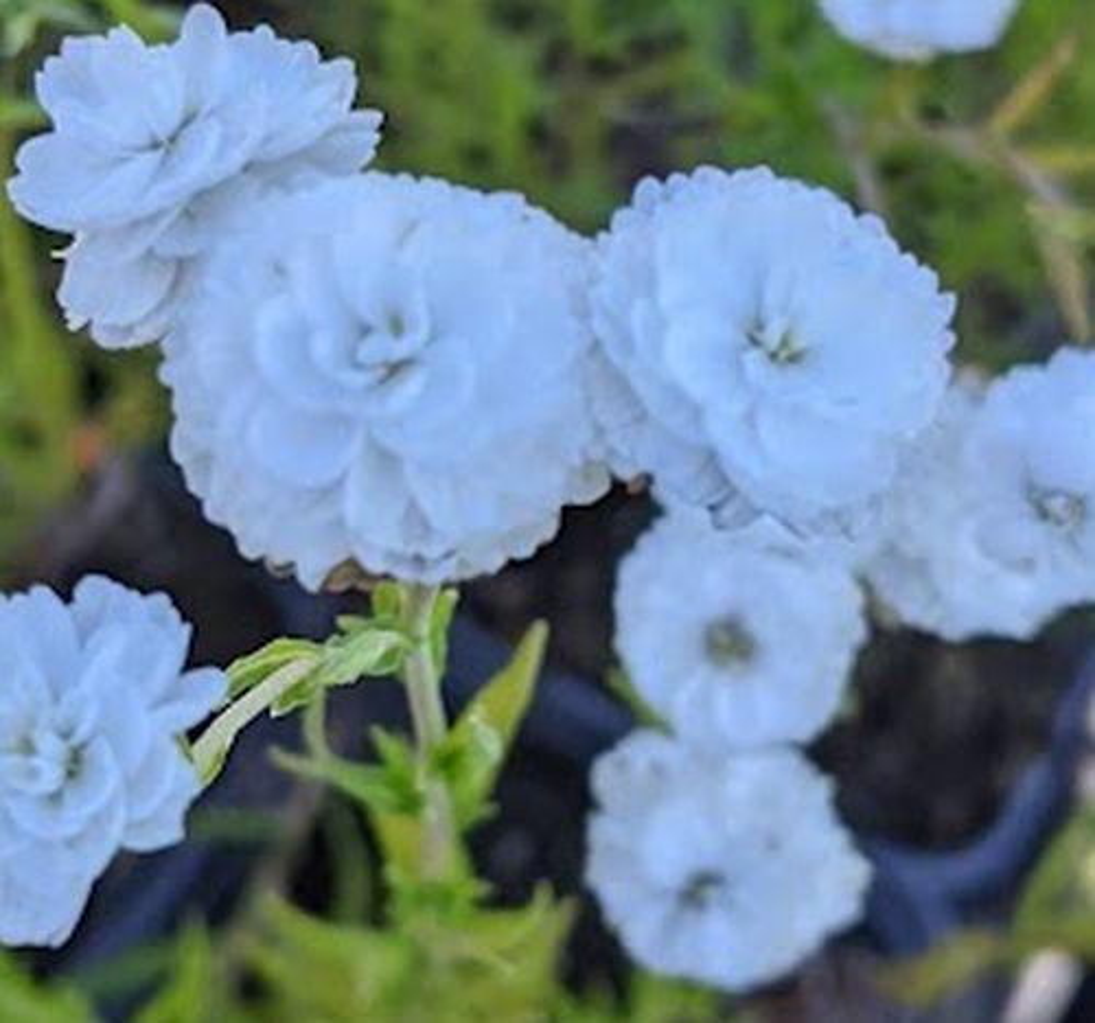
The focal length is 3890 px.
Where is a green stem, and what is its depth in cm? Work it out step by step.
Pixel: (428, 730)
Edge pixels: (417, 585), (441, 877)
Span in the image = sqrt((441 - 417)**2 + (877 - 585)**2) = 293 px
Actual span ~ 1.3 cm
Distance from the camera = focal length * actual span / span in the image = 3890 * 1.3 / 293 = 17.3 cm
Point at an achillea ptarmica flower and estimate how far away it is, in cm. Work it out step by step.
Pixel: (388, 380)
Edge pixels: (174, 432), (590, 336)
Span in the image = sqrt((590 - 174)**2 + (432 - 336)**2) = 427 px
Actual span ~ 1.6 cm
Distance from the camera = focal length * actual span / span in the image = 3890 * 1.6 / 427 = 14.6 cm
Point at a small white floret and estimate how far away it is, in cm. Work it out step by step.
Pixel: (719, 859)
Edge pixels: (596, 800), (853, 921)
Span in the image = sqrt((853 - 596)**2 + (921 - 800)**2) = 284 px
Actual span ~ 1.5 cm
Distance from the camera = focal length * actual span / span in the image = 3890 * 1.5 / 284 = 20.5 cm
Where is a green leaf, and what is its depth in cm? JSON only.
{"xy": [489, 728], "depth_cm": 17.0}
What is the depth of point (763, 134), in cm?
22.4
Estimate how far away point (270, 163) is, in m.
0.152
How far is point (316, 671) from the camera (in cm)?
15.1
